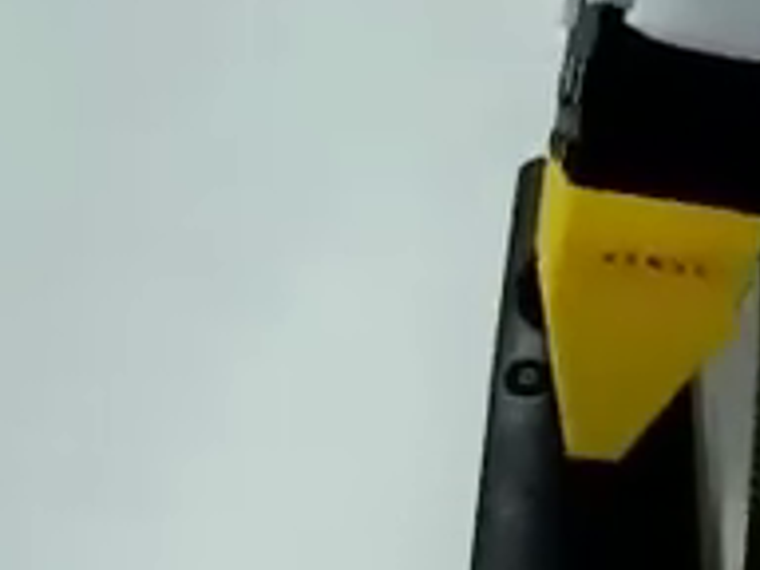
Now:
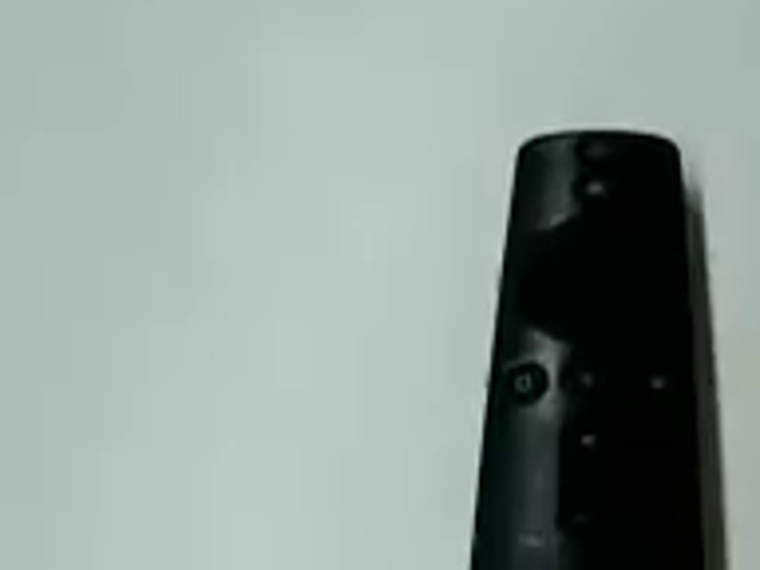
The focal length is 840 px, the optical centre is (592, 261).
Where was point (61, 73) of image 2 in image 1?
[5, 101]
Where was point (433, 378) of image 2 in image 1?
[190, 381]
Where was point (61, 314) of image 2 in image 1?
out of view
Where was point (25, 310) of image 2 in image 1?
out of view
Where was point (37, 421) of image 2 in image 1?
out of view
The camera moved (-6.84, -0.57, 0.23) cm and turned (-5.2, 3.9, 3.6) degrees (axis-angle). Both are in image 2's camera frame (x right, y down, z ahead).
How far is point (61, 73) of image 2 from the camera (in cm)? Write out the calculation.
In image 1: (5, 101)
Lens distortion: too large to triangulate
Depth by eye ~ 23.9 cm
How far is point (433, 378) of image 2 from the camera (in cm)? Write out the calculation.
In image 1: (190, 381)
Lens distortion: too large to triangulate
Depth by eye ~ 16.5 cm
